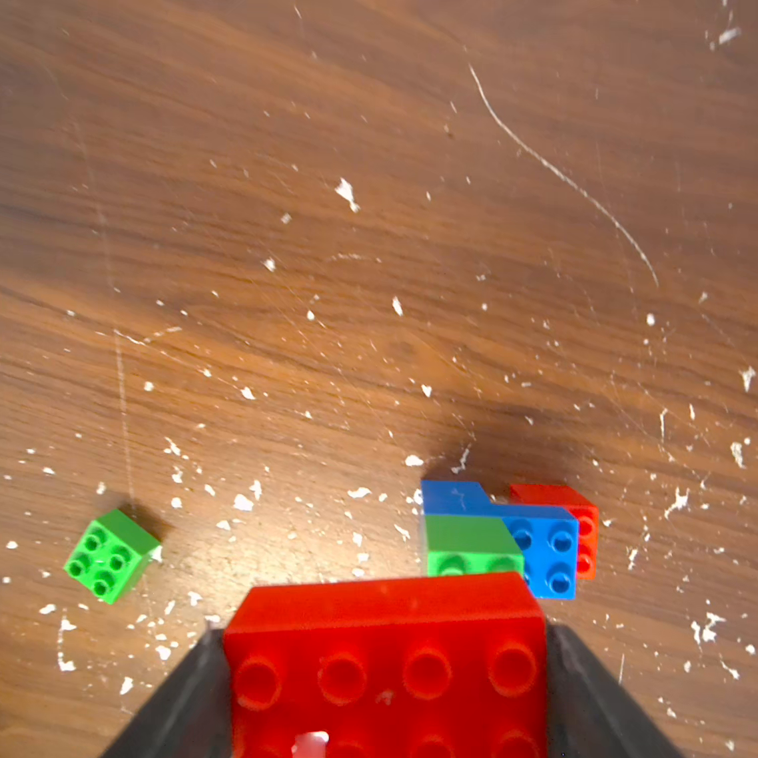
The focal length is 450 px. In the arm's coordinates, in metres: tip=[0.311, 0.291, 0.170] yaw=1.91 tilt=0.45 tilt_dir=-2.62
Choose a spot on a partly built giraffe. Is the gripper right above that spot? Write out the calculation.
Partly built giraffe: at (502, 539)
Spot straight below the gripper: (377, 658)
Offset right in the image ~ 0.039 m
Offset up in the image ~ 0.004 m
Image right, in the arm's axes = (cos(yaw), sin(yaw)) = (cos(1.91), sin(1.91)) = (-0.333, 0.943)
Image up, in the arm's axes = (-sin(yaw), cos(yaw)) = (-0.943, -0.333)
Move = offset right * image right + offset up * image up = 0.039 * (-0.333, 0.943) + 0.004 * (-0.943, -0.333) = (-0.017, 0.035) m
Target = tip + move = (0.311, 0.291) + (-0.017, 0.035) = (0.294, 0.326) m
Distance to move = sqrt((-0.017)**2 + 0.035**2) = 0.039 m
Lined up (within 0.02 m)? 0.039 >= 0.02, so no
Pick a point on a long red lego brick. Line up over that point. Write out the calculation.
Long red lego brick: at (386, 665)
Spot straight below the gripper: (377, 658)
Offset right in the image ~ 0.003 m
Offset up in the image ~ 0.006 m
Image right, in the arm's axes = (cos(yaw), sin(yaw)) = (cos(1.91), sin(1.91)) = (-0.333, 0.943)
Image up, in the arm's axes = (-sin(yaw), cos(yaw)) = (-0.943, -0.333)
Move = offset right * image right + offset up * image up = 0.003 * (-0.333, 0.943) + 0.006 * (-0.943, -0.333) = (-0.007, 0.001) m
Target = tip + move = (0.311, 0.291) + (-0.007, 0.001) = (0.304, 0.292) m
Distance to move = sqrt((-0.007)**2 + 0.001**2) = 0.007 m
Lined up already (within 0.02 m)? 0.007 < 0.02, so yes
